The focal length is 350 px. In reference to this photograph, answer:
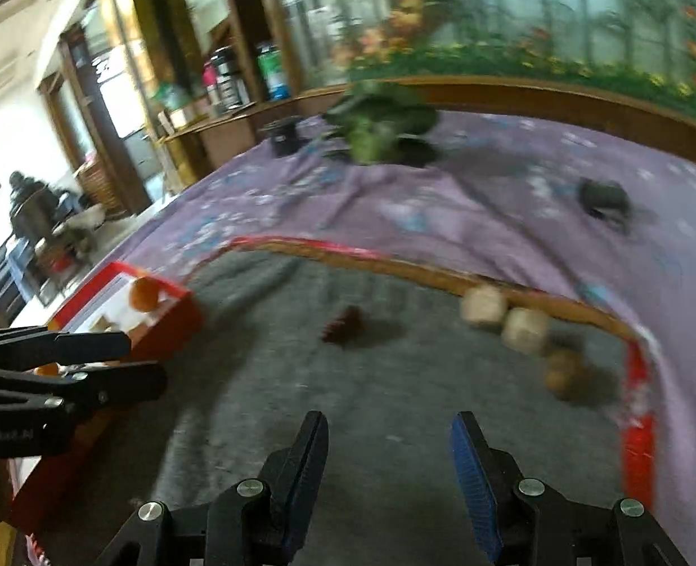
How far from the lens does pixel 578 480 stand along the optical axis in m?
0.115

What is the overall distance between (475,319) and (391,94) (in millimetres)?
308

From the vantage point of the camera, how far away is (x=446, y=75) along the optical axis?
110.1 centimetres

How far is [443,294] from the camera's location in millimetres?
225

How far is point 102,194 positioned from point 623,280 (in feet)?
14.975

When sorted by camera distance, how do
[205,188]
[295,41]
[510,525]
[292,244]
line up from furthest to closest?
[295,41]
[205,188]
[292,244]
[510,525]

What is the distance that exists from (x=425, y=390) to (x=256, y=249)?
0.707ft

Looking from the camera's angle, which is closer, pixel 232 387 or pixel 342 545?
pixel 342 545

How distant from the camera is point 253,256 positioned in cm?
31.9

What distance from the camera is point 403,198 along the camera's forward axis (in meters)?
0.344

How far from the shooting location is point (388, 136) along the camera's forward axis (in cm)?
36.5

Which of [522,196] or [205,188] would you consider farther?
[205,188]

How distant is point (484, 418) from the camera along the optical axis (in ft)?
0.514

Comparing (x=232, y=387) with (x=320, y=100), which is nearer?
(x=232, y=387)

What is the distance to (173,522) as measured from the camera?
0.196 feet

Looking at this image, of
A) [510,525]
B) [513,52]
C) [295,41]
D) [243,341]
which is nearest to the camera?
[510,525]

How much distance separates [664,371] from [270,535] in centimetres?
22.1

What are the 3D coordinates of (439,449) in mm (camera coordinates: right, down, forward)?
(44, 81, 152)

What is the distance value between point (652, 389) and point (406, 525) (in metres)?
0.154

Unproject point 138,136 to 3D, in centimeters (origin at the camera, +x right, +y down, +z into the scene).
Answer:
(-279.6, -203.2, 371.9)

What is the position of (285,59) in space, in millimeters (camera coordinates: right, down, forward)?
(-303, -1015, 1319)

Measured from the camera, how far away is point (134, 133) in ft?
11.914

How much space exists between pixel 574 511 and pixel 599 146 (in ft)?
1.752
